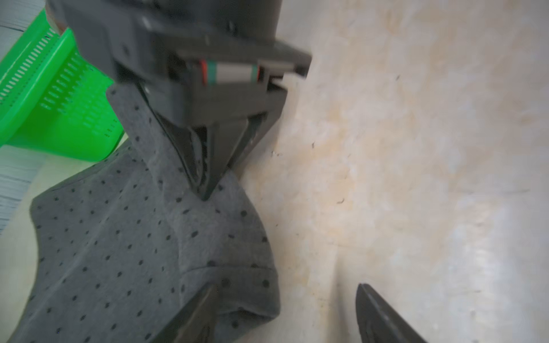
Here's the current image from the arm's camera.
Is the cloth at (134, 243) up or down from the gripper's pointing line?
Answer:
down
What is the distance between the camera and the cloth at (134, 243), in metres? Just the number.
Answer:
0.174
